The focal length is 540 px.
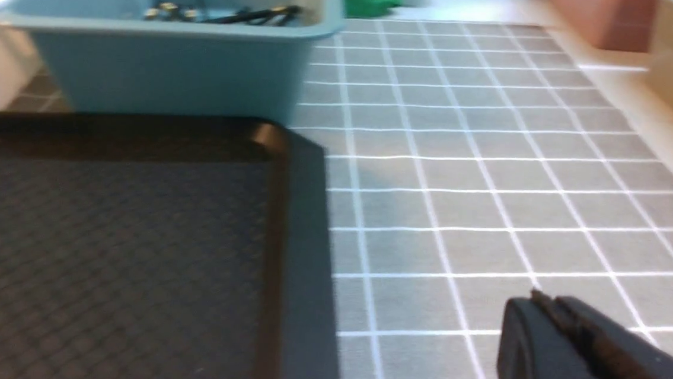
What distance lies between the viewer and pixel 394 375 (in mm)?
256

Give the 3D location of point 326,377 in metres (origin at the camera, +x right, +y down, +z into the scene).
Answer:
(-0.004, 0.080, 0.227)

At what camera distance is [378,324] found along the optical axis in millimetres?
279

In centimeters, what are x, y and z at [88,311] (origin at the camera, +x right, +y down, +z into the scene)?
(-12.4, 6.1, 27.2)

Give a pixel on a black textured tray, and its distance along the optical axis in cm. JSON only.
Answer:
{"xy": [115, 239], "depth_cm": 31.3}

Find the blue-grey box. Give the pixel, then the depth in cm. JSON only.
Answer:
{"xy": [179, 74], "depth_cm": 37.9}

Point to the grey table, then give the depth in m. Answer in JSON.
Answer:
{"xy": [488, 168], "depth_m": 0.401}

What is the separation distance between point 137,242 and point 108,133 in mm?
122

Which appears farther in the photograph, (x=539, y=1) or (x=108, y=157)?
(x=539, y=1)

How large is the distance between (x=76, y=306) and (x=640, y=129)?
0.451 metres

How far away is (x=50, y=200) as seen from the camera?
33.7 centimetres

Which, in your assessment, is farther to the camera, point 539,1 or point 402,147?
point 539,1

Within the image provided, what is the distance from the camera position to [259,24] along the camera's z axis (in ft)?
1.905

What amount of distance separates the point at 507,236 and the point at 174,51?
0.250m

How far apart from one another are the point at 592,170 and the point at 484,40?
0.247 metres

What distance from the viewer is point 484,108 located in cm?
47.5

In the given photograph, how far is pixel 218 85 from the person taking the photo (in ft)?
1.274

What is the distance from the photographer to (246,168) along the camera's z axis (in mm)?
376

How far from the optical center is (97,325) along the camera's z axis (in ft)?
0.870

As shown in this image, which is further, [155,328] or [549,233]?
[549,233]
